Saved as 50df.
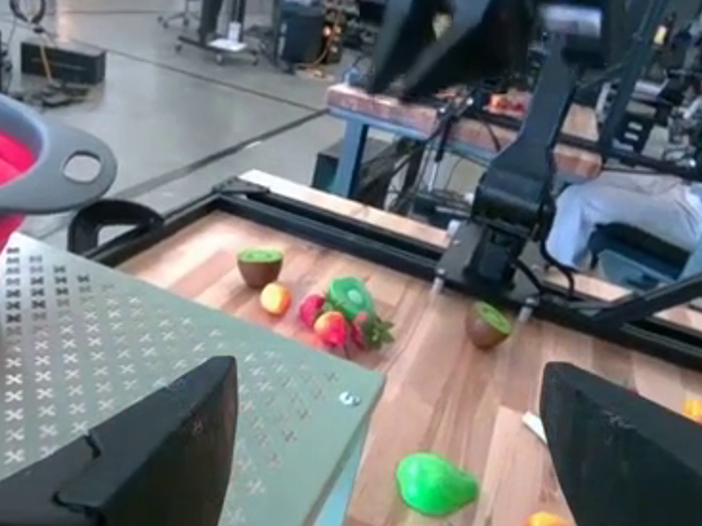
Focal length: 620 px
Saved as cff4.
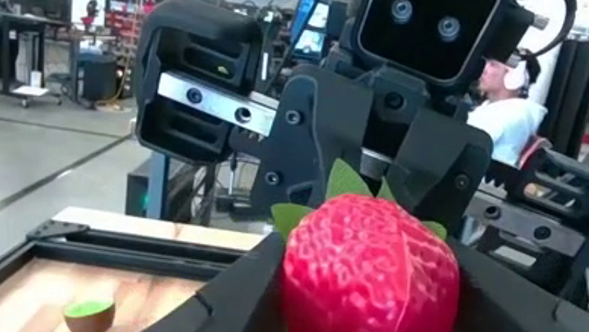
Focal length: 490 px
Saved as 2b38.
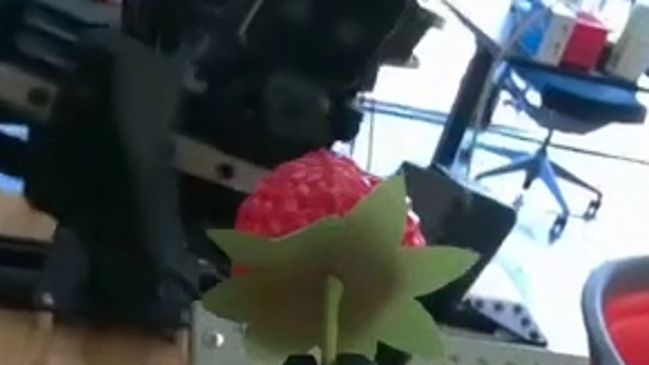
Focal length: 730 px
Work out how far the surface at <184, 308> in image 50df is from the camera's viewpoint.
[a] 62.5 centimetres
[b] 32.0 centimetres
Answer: [b] 32.0 centimetres
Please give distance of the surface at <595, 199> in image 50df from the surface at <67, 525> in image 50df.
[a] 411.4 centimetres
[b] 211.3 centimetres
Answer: [b] 211.3 centimetres
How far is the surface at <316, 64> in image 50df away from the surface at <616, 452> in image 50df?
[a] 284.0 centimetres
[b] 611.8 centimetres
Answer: [b] 611.8 centimetres
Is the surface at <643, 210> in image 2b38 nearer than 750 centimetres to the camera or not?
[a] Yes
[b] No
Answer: [a] Yes
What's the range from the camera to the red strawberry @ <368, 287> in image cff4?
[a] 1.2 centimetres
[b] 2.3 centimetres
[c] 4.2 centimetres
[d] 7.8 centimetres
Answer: [d] 7.8 centimetres
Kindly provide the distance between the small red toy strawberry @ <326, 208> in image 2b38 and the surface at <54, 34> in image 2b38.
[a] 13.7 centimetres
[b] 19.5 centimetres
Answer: [a] 13.7 centimetres
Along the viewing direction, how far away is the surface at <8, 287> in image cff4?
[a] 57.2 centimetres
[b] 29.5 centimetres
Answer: [a] 57.2 centimetres
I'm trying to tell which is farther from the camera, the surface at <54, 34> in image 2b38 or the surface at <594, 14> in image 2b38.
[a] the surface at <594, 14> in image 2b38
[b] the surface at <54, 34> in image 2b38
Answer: [a] the surface at <594, 14> in image 2b38
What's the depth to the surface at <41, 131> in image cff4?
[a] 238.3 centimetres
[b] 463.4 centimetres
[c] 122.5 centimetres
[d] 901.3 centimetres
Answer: [b] 463.4 centimetres
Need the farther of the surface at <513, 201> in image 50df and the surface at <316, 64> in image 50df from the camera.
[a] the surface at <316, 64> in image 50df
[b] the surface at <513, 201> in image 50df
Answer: [a] the surface at <316, 64> in image 50df
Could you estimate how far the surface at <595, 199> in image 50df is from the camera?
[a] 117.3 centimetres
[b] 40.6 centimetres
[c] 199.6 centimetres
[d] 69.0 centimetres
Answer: [c] 199.6 centimetres
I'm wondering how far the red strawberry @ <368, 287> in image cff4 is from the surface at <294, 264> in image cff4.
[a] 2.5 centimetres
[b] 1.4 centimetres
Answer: [b] 1.4 centimetres
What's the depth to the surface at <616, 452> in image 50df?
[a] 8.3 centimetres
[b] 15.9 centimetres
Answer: [a] 8.3 centimetres
